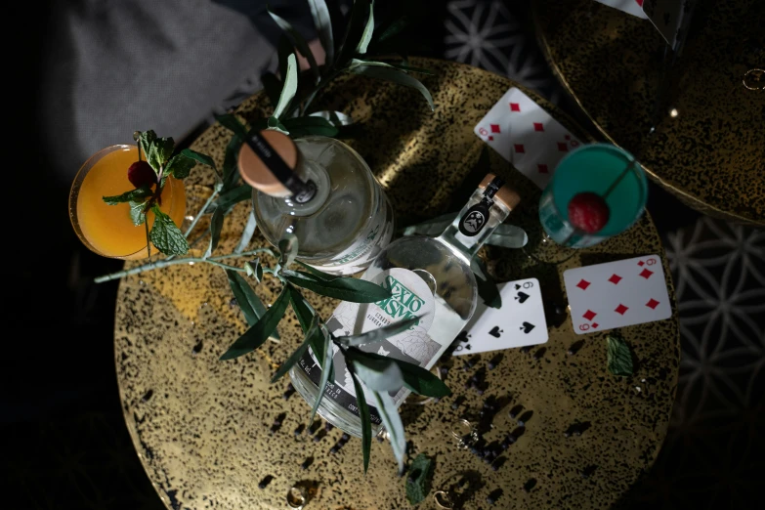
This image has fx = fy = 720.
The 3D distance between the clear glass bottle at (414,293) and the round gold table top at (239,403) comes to 21.7 cm.
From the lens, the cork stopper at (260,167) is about 41.4 cm away.
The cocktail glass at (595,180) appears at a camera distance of 57.6 cm.
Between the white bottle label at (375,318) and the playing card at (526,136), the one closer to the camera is the white bottle label.
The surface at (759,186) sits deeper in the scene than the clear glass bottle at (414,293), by 8.4 cm.
